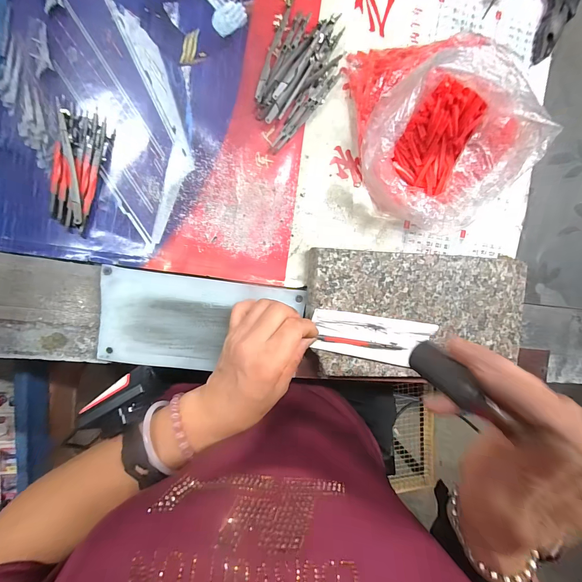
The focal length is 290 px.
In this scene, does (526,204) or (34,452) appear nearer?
(526,204)

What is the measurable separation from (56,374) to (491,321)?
623mm

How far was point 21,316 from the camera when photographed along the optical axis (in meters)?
0.273

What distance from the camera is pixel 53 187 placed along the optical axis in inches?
10.28

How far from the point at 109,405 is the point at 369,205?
32.6 cm

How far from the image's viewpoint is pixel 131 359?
28.0 cm

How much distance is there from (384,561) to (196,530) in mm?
121

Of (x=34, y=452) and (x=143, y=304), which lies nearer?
(x=143, y=304)

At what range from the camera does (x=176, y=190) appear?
28.3cm

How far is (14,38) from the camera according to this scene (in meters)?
0.252

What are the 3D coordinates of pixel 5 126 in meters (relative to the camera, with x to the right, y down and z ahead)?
(-0.256, -0.147, 0.256)

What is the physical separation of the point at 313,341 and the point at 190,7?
33.9cm

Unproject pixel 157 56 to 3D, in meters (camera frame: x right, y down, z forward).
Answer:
(-0.126, -0.222, 0.270)

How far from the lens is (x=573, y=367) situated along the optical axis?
36.6cm

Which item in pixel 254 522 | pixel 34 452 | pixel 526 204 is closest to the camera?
pixel 254 522

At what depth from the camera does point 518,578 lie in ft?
0.617

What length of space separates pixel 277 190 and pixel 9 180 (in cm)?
24.6

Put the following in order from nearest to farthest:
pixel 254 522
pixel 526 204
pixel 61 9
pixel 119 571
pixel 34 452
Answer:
pixel 119 571
pixel 254 522
pixel 61 9
pixel 526 204
pixel 34 452

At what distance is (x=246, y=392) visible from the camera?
230mm

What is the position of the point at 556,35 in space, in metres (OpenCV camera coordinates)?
(0.293, -0.281, 0.314)

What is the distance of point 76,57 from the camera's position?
260mm

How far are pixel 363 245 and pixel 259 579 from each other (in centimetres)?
28.1

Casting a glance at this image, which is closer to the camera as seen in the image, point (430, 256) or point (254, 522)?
point (254, 522)
